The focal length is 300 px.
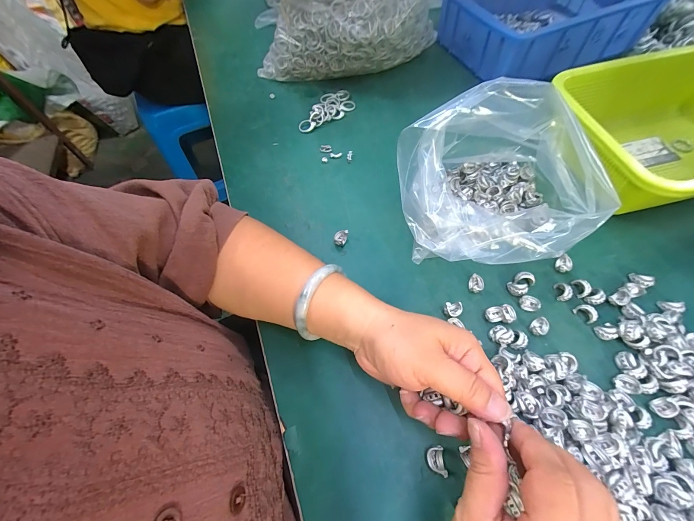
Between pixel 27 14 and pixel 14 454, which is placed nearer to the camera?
pixel 14 454

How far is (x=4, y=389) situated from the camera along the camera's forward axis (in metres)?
0.124

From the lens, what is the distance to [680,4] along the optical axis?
478mm

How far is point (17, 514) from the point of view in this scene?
11.3cm

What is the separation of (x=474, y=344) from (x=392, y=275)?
0.132 metres

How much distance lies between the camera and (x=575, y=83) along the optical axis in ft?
1.162

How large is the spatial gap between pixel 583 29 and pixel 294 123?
432mm

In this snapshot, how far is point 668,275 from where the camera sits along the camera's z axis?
305 millimetres

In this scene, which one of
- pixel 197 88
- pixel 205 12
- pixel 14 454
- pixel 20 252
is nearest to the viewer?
pixel 14 454

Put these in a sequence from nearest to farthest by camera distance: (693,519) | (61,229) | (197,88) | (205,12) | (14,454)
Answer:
(14,454)
(61,229)
(693,519)
(205,12)
(197,88)

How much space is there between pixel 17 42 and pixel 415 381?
198.9 centimetres

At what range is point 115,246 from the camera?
189 mm

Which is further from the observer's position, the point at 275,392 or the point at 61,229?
the point at 275,392

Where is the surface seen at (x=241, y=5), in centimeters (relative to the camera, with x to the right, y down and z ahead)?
(-23.0, -55.6, 64.8)

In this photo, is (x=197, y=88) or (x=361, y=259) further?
(x=197, y=88)

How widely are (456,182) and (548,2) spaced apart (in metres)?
0.514

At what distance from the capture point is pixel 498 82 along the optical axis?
218 millimetres

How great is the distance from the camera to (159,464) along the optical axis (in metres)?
0.153

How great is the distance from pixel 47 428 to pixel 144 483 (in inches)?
1.99

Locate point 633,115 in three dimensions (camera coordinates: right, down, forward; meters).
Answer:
(0.385, -0.194, 0.398)

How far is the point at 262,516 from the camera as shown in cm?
18.2

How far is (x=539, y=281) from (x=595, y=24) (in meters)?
0.407

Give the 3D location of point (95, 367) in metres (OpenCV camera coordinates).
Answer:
(-0.128, 0.054, 0.151)
